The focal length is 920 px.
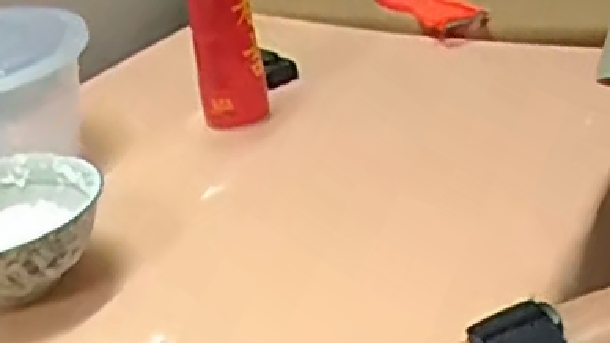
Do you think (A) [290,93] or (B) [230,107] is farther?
(A) [290,93]

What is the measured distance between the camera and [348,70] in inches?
37.78

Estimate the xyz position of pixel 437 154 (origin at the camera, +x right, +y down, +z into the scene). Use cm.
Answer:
(14.1, -1.7, 96.1)

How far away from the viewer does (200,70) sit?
0.901 m

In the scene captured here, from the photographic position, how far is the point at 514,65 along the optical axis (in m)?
0.884

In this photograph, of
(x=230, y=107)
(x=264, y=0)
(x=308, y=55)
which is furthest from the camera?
(x=264, y=0)

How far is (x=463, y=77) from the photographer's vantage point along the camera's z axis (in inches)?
35.85

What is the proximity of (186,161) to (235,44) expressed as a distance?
19.5cm

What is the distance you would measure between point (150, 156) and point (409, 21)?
1.092ft

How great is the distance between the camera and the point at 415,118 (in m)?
0.969

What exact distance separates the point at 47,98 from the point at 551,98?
0.466 metres

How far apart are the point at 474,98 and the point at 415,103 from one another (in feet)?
0.228

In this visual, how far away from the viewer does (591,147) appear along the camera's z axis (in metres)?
0.843

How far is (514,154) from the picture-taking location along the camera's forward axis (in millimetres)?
907

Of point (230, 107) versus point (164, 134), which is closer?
point (230, 107)

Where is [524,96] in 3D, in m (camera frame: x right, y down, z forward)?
(0.211, -0.072, 0.866)

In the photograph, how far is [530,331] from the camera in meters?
0.263

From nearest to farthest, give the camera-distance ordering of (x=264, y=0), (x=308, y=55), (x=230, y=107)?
(x=230, y=107) → (x=308, y=55) → (x=264, y=0)

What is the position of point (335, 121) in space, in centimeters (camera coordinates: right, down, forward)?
(3.4, -5.5, 100.9)

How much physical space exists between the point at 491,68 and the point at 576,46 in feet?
0.434

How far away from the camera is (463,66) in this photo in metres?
0.911

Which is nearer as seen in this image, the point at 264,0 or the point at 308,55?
the point at 308,55

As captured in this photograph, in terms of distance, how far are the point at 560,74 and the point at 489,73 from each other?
0.071 meters
